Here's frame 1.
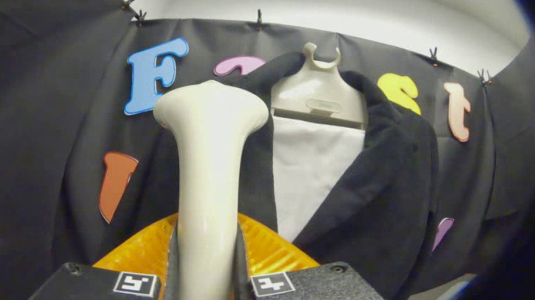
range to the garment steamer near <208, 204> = 11.7 centimetres
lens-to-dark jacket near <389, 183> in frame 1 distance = 22.7 centimetres
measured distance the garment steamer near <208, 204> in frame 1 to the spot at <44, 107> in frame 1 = 74.2 centimetres
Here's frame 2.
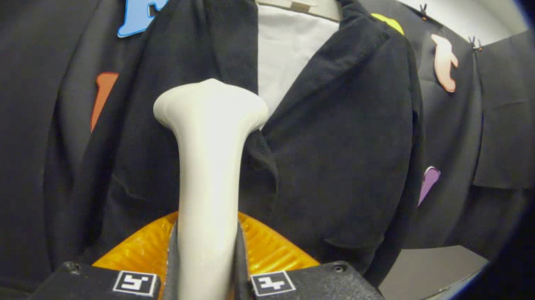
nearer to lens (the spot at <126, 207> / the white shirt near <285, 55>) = The spot at <126, 207>
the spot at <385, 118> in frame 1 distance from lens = 25.6 centimetres
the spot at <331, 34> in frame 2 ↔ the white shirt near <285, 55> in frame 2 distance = 7.7 centimetres
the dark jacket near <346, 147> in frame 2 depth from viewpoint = 24.5 centimetres
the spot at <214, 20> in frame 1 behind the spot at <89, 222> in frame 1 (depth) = 31.4 centimetres
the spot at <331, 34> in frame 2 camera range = 25.8 centimetres
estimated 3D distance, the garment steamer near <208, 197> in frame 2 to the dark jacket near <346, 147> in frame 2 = 17.6 centimetres
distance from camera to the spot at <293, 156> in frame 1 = 26.3 centimetres
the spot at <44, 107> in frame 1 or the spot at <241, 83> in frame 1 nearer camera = The spot at <241, 83> in frame 1
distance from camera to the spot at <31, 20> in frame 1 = 28.8 centimetres
